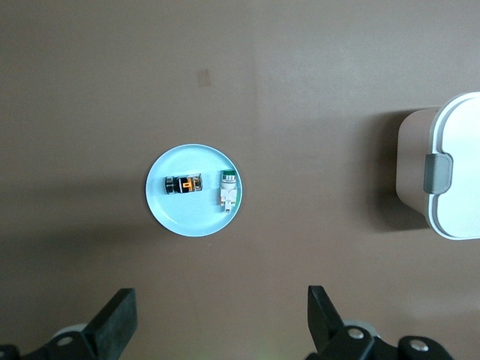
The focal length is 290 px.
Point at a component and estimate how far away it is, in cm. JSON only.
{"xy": [184, 184], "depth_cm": 54.4}
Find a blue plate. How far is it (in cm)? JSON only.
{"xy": [192, 214], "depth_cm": 58.8}
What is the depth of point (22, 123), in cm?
53.1
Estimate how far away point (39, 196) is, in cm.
55.9
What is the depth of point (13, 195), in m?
0.555
